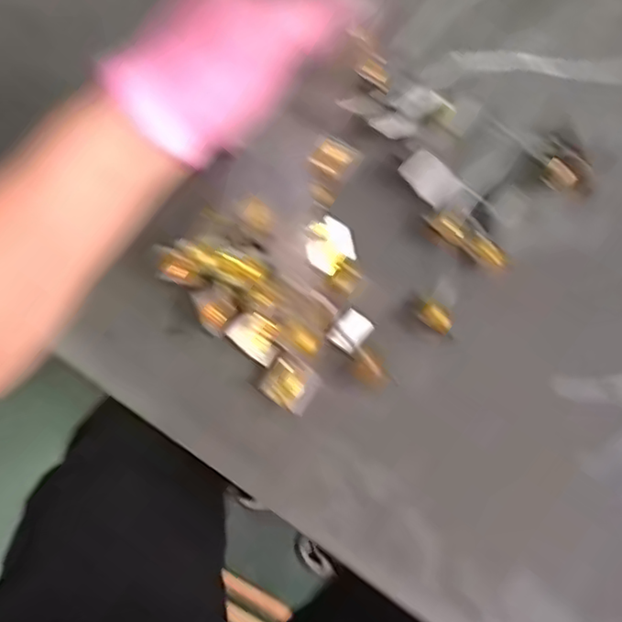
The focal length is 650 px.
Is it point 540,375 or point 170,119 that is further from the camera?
point 540,375

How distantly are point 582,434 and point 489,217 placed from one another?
0.630ft

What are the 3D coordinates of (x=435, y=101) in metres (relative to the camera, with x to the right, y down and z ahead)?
(0.112, -0.189, 0.586)

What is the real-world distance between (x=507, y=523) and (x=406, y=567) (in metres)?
0.085

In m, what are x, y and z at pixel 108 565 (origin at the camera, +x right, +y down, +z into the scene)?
(-0.159, 0.200, 0.504)

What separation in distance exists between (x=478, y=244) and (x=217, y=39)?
34.3 cm

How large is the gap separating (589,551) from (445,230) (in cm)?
27.4

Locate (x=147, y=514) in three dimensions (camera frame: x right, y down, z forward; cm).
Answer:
(-13.2, 16.4, 51.7)

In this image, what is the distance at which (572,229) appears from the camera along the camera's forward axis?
55.3 centimetres

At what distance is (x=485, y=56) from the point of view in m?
0.578

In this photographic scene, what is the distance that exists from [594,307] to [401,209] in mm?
179

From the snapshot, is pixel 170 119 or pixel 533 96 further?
pixel 533 96

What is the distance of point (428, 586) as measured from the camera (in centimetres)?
48.5

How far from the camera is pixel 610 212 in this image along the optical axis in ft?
1.820

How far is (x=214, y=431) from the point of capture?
0.522m

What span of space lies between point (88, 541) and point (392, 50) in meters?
0.500

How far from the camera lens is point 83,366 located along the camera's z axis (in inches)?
20.61

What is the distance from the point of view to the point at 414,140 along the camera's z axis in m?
0.577

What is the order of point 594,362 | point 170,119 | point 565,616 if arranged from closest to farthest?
point 170,119 < point 565,616 < point 594,362

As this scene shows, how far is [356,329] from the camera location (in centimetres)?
51.2

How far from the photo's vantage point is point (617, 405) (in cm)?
51.7

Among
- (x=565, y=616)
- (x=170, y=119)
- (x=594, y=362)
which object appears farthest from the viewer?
(x=594, y=362)

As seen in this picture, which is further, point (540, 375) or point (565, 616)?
point (540, 375)
